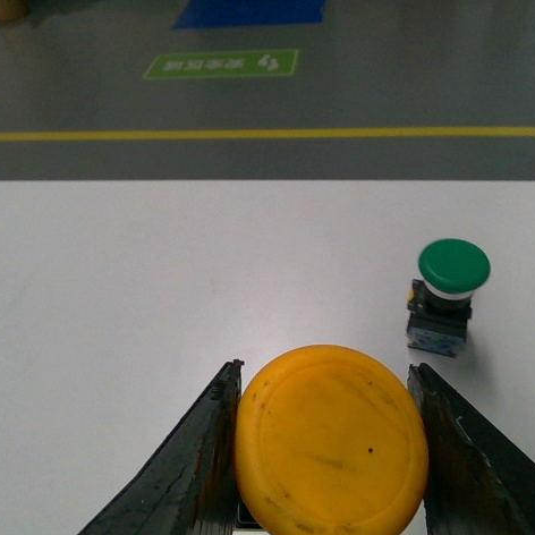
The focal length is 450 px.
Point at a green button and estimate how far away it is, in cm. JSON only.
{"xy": [448, 297], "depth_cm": 24.8}
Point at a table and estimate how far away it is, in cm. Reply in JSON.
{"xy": [84, 282], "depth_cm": 36.7}
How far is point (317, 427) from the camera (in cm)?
8.0
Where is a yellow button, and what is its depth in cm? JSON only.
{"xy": [330, 443], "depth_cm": 7.9}
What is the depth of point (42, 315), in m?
0.35
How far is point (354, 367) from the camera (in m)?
0.09
